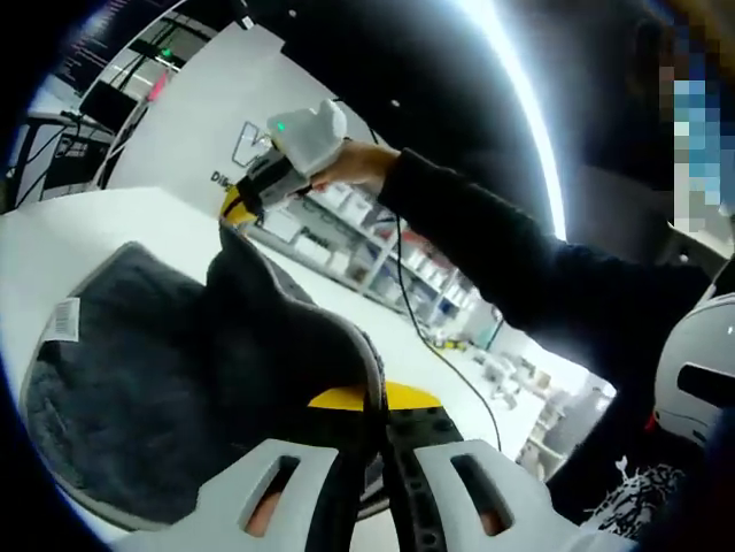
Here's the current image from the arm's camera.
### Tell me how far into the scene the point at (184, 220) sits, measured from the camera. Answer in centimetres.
About 54 centimetres from the camera.

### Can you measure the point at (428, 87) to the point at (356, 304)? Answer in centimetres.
roughly 233 centimetres

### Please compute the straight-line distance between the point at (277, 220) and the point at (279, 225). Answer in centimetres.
They're about 7 centimetres apart.

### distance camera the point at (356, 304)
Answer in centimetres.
Approximately 107 centimetres.

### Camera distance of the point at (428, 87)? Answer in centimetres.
Roughly 192 centimetres.

